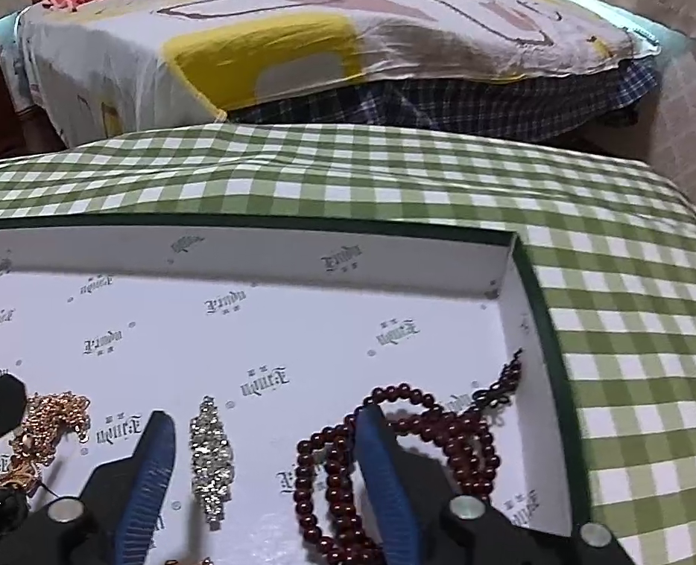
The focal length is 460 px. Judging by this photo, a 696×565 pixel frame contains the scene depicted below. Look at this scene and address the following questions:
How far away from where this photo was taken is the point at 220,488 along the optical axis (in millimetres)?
136

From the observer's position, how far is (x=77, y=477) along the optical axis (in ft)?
0.433

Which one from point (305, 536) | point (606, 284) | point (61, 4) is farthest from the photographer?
point (61, 4)

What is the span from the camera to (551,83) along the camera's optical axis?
0.752m

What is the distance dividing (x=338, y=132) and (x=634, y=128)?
137.6cm

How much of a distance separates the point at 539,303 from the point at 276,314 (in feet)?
0.361

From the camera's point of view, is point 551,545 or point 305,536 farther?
point 305,536

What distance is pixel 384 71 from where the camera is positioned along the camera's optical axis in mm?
497

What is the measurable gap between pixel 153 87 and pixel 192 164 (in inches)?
4.80

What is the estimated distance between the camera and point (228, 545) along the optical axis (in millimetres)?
122

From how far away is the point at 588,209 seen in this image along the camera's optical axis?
0.866 feet

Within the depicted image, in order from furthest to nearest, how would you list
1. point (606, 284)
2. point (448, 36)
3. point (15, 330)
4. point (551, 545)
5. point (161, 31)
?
point (448, 36)
point (161, 31)
point (606, 284)
point (15, 330)
point (551, 545)

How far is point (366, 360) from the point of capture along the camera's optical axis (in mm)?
181

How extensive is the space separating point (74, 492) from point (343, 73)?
1.534 ft

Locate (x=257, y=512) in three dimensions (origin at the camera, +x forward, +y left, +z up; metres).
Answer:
(0.132, 0.027, -0.074)

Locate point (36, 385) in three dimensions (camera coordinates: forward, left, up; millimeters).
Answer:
(159, 132, -44)

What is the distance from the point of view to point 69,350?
0.575 ft

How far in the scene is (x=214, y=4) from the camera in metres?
0.567

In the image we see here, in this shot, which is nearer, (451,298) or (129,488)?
(129,488)

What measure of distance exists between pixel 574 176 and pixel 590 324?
207 millimetres

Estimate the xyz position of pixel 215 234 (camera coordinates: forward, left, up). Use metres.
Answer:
(0.200, 0.059, 0.022)

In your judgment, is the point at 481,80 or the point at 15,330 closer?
the point at 15,330

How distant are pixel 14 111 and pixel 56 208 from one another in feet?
6.261
